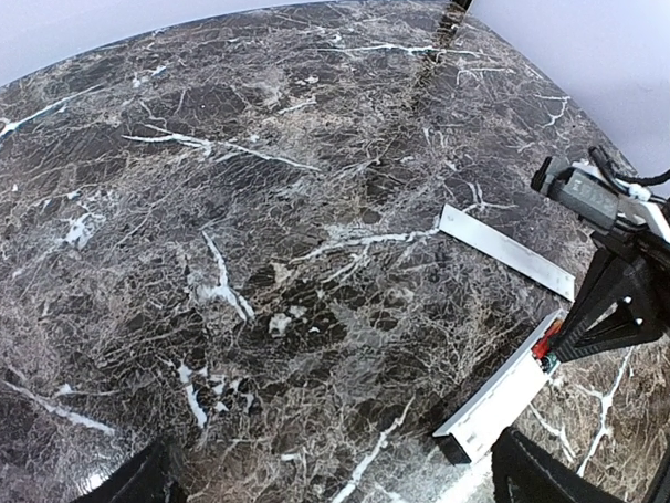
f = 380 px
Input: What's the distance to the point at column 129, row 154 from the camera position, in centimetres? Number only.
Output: 26.9
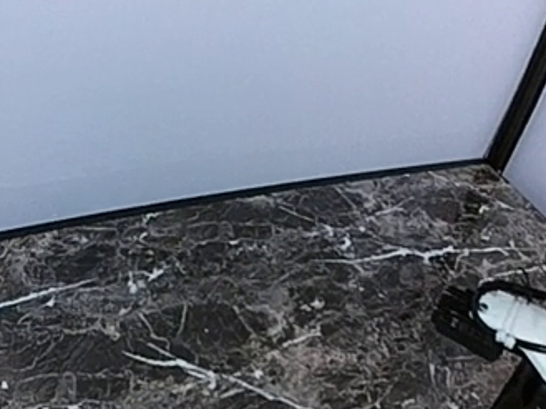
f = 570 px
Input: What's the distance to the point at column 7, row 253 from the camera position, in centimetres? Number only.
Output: 50.8
